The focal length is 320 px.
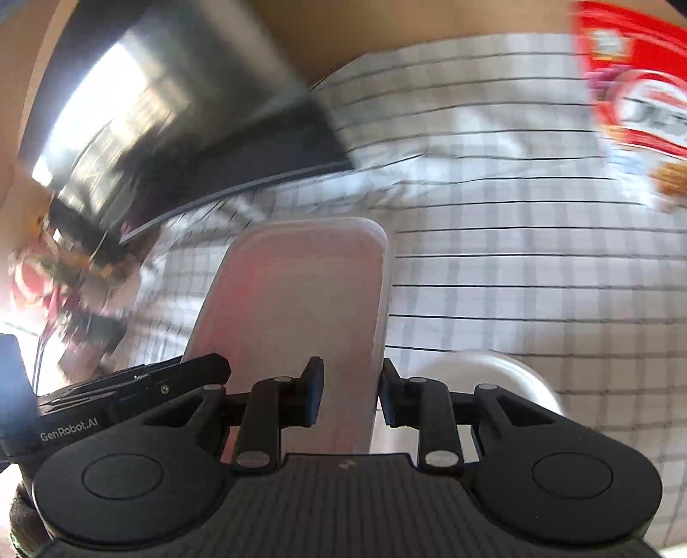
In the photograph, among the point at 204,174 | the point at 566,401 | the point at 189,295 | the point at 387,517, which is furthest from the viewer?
the point at 189,295

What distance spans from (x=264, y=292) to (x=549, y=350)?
0.304m

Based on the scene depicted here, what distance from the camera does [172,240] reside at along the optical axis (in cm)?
68.5

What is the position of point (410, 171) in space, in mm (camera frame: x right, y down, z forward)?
(91, -162, 429)

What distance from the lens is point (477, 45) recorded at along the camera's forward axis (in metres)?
0.293

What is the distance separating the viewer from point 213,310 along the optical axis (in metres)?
0.164

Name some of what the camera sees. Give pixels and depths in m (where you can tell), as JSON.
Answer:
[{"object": "plate", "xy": [296, 292], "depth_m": 0.161}, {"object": "white bowl", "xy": [494, 374]}]

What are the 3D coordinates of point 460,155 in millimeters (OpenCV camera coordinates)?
(154, -175, 389)

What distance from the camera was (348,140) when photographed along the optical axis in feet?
1.507

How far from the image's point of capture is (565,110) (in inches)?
12.16

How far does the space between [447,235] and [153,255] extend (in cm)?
73.6

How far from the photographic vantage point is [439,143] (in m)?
0.402

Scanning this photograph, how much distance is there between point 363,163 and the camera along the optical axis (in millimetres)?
463

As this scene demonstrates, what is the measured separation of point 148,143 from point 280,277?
444mm

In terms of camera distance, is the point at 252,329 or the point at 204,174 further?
the point at 204,174

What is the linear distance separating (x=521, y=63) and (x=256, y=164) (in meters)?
0.398

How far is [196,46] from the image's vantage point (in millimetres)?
252

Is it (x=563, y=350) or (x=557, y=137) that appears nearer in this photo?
(x=563, y=350)
